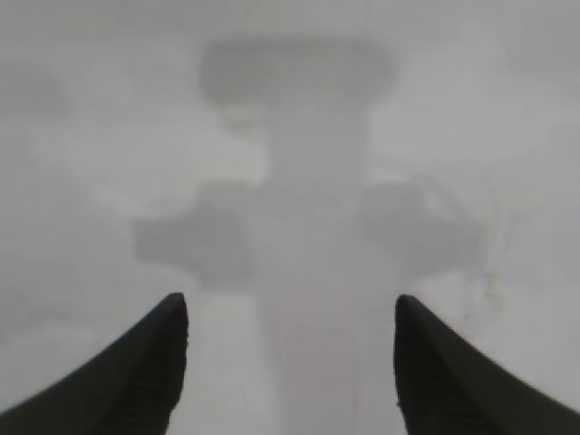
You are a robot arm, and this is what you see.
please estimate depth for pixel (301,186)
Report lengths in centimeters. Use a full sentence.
Pixel (301,186) appears at a camera distance of 21 centimeters.
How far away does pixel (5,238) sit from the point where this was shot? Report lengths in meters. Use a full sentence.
Pixel (5,238) sits 0.21 meters from the camera.
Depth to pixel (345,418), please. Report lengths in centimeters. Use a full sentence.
The depth of pixel (345,418) is 23 centimeters.
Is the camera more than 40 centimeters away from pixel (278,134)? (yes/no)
no
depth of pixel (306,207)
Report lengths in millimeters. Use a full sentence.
The camera is separated from pixel (306,207) by 208 millimeters.
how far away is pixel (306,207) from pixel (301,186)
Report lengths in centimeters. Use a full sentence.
The estimated distance from pixel (306,207) to pixel (301,186) is 1 centimeter.
